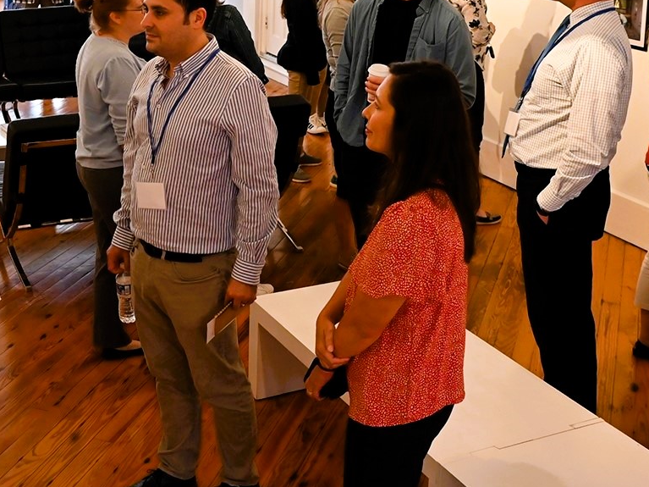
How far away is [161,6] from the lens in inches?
120

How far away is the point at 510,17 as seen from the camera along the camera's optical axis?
740 cm

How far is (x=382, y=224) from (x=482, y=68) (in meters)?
4.78

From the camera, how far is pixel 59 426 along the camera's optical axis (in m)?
4.26

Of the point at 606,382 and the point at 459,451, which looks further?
the point at 606,382

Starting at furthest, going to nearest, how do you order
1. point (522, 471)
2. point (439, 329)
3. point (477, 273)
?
point (477, 273), point (522, 471), point (439, 329)

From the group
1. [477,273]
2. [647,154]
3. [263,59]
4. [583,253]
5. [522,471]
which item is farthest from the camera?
[263,59]

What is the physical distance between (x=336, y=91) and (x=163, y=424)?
207 centimetres

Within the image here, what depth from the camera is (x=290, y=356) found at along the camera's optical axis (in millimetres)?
4542

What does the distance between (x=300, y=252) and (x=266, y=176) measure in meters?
3.04

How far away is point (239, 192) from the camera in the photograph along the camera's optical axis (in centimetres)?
318

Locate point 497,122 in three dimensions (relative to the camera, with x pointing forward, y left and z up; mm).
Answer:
(7742, -1170, 828)

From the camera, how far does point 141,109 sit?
325 cm

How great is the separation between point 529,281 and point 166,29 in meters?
1.74

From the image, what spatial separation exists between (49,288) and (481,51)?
2937mm

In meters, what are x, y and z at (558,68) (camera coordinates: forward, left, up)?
(3.81, -0.78, 0.59)

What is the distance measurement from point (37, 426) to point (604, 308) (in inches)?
111

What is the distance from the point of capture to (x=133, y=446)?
4142 millimetres

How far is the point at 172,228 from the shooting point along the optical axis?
126 inches

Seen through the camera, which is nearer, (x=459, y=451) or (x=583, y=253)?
(x=459, y=451)

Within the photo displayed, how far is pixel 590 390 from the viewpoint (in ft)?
13.7

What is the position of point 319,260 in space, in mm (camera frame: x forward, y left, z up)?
(6077, 33, -89)

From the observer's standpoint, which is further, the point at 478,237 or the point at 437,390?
the point at 478,237
